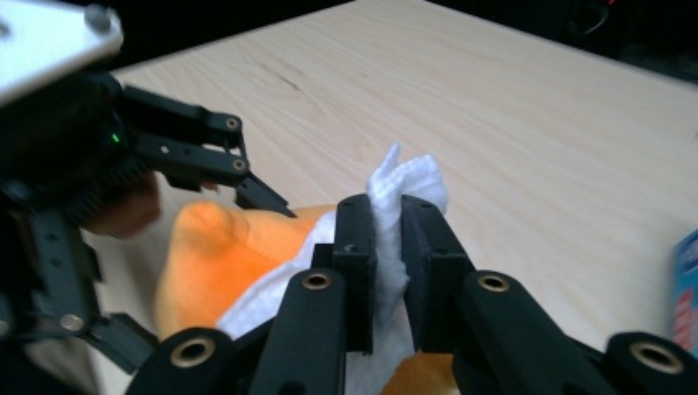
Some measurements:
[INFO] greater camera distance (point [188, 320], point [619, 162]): Point [619, 162].
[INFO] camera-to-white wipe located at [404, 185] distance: 0.112 m.
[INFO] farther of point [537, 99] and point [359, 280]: Point [537, 99].
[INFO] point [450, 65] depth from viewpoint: 0.454 m.
